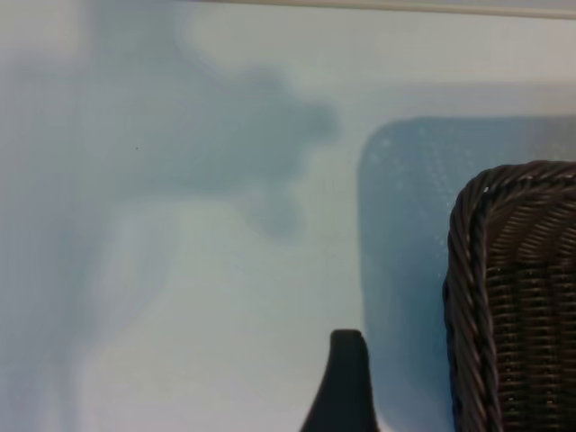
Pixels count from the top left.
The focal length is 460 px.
### What's the range from the camera to the spot at pixel (102, 182)? A rough figure will do. Answer in a sentence.
In this image, the depth of the spot at pixel (102, 182) is roughly 10 in.

### If I drew a straight line from the spot at pixel (265, 409) to the spot at pixel (446, 76), how long would it be? A rough figure will do. Answer in a sentence.
The direct distance between the spot at pixel (265, 409) and the spot at pixel (446, 76) works out to 9 in.

### how far away is the spot at pixel (243, 200) from the camera in this shot
A rough figure will do. Answer in a sentence.
The distance from the camera to the spot at pixel (243, 200) is 11 in.

### dist the spot at pixel (243, 200) to the spot at pixel (240, 112)? A rough figure will do. Answer in a sentence.
The spot at pixel (243, 200) and the spot at pixel (240, 112) sit about 2 in from each other.

### Please report the distance between the lens and the spot at pixel (240, 112). A rough figure will do. Answer in a sentence.
The spot at pixel (240, 112) has a depth from the camera of 11 in.

